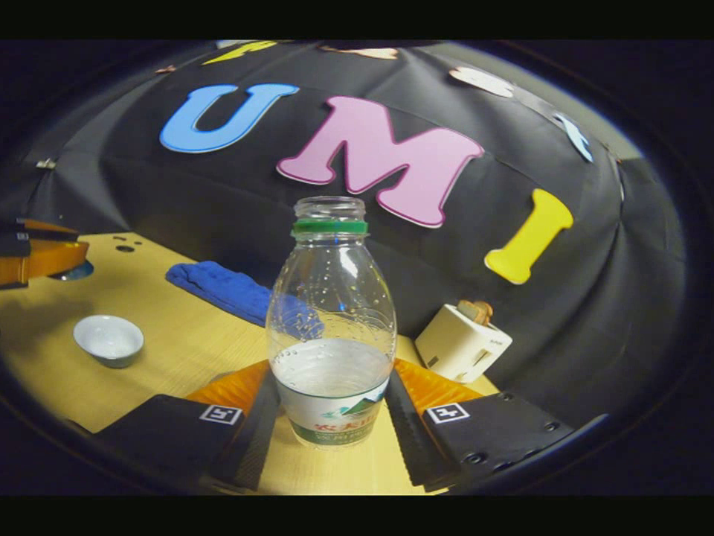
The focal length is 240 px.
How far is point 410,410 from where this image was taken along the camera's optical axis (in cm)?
8.6

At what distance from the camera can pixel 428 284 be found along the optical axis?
0.634m

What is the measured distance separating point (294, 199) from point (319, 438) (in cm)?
52.5

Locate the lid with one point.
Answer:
(74,271)

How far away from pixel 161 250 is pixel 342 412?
0.674m

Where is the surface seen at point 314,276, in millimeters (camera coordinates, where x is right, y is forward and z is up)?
(-18, 100, -4)

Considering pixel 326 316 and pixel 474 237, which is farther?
pixel 474 237

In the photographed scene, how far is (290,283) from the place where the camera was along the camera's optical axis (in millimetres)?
101

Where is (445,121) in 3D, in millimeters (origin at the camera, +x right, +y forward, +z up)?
(238, 465, 418)

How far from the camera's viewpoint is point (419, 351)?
25.36 inches

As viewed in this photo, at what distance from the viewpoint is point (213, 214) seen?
513mm

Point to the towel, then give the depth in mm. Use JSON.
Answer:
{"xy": [219, 286], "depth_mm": 457}

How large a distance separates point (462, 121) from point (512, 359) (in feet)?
3.093

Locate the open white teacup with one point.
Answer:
(108, 339)

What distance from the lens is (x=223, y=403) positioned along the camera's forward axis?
0.079m

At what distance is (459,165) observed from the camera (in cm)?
51.1

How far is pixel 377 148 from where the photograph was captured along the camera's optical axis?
48.8 centimetres

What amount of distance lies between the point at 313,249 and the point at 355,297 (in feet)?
0.099

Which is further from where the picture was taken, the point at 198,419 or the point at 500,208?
the point at 500,208

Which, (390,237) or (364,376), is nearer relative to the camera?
(364,376)
